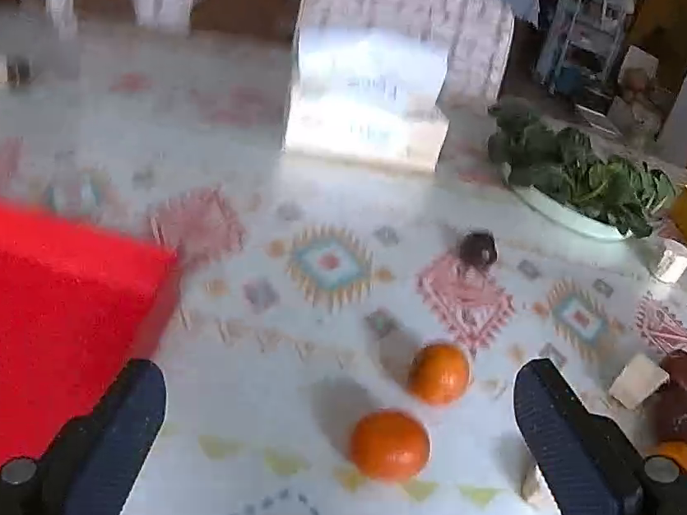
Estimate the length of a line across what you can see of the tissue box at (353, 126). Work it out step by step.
Physical size ≈ 13.2 cm
Endpoints: (288, 116), (443, 141)
Size in the image = sqrt((443 - 288)^2 + (141 - 116)^2) = 157 px
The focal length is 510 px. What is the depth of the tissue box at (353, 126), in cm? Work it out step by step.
Depth = focal length * physical size / size in the image = 510 * 13.2 / 157 = 42.9 cm
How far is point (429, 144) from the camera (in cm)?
42.2
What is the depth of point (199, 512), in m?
0.17
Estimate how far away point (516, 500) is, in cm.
20.1
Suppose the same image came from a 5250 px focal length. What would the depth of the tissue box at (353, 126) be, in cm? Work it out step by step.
Depth = focal length * physical size / size in the image = 5250 * 13.2 / 157 = 441.4 cm
